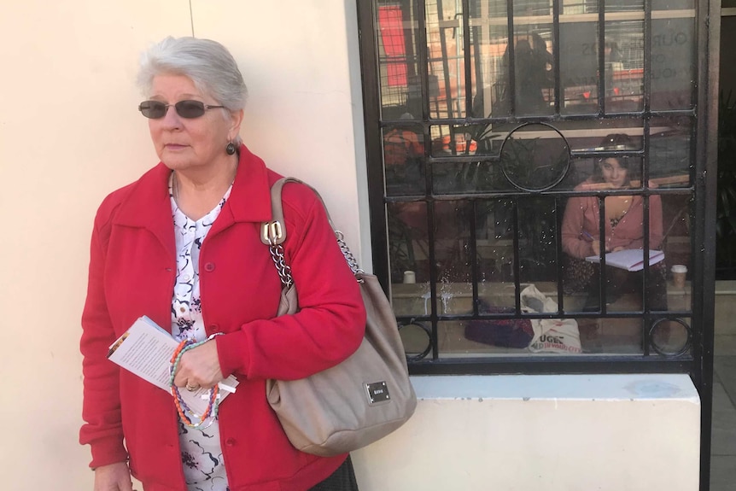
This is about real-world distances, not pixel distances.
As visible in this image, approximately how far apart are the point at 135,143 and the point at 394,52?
98 centimetres

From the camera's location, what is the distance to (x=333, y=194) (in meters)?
2.10

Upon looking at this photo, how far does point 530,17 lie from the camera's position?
85.6 inches

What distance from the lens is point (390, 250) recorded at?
236cm

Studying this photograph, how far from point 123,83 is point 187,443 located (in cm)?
123

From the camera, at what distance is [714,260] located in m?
2.22

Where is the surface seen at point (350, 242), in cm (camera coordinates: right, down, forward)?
(-6, -1, 214)

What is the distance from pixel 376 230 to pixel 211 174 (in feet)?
2.47

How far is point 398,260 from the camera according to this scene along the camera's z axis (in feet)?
7.78

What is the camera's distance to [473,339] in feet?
7.85

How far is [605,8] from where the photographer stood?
214 cm

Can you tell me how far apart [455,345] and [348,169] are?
0.83 m

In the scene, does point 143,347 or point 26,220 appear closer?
point 143,347

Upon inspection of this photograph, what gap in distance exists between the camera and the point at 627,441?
217 cm

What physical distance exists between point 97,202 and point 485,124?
4.67ft

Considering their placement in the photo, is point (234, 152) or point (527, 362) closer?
point (234, 152)

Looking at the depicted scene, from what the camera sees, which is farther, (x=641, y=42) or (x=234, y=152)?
(x=641, y=42)

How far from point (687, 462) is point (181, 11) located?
2.34 meters

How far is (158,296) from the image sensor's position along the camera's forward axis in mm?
1640

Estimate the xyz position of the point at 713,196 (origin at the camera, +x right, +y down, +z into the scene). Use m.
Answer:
(1.22, -0.17, 2.16)

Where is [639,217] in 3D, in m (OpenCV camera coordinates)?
(0.99, -0.10, 2.24)
